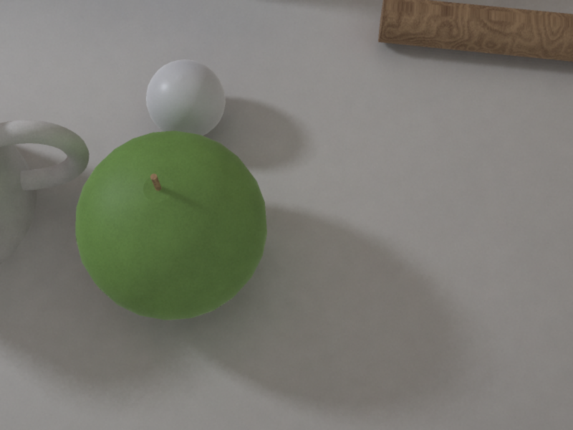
Q1. How far into the scene is the ball seen at [185, 97], counting from the camera? No need to be exact. Answer in a sentence.
A1. Relative to the camera, the ball seen at [185, 97] sits at a depth of 342mm.

Q2. How far does the spot at pixel [225, 194] lie from the point of view of this shot? No need to be exact. Answer in a sentence.
A2. The distance from the camera to the spot at pixel [225, 194] is 286mm.

Q3. Could you tell me how far apart the ball seen at [185, 97] and the spot at pixel [87, 169] really are? No need to be exact. Answer in a sentence.
A3. The ball seen at [185, 97] and the spot at pixel [87, 169] are 69mm apart.

Q4. I want to know how far the spot at pixel [525, 201] is from the camera. No need to be exact. Answer in a sentence.
A4. In camera coordinates, the spot at pixel [525, 201] has a depth of 360mm.

Q5. Camera distance of the spot at pixel [150, 130]? No need to be exact. Answer in a sentence.
A5. The z-distance from the camera to the spot at pixel [150, 130] is 378mm.

Q6. Kindly provide the distance between the spot at pixel [447, 21] and the spot at pixel [525, 201]. No need to be exact. Answer in a sentence.
A6. The distance of the spot at pixel [447, 21] from the spot at pixel [525, 201] is about 103mm.

Q7. Tell me how far into the scene the spot at pixel [87, 169] sits, measured from the camera. No need to be exact. Answer in a sentence.
A7. The spot at pixel [87, 169] appears at a camera distance of 369mm.

